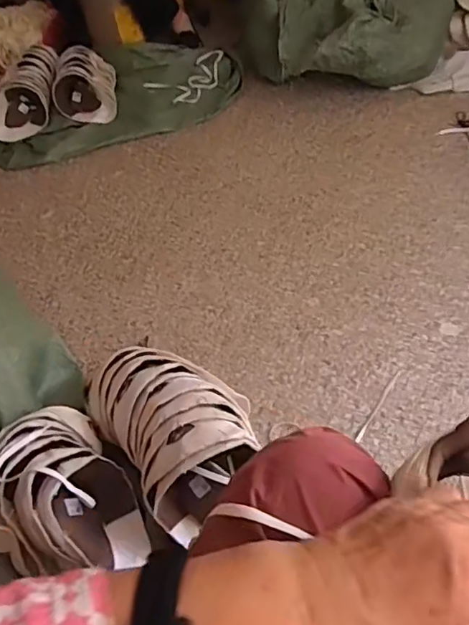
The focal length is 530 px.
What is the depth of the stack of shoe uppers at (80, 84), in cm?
159.9
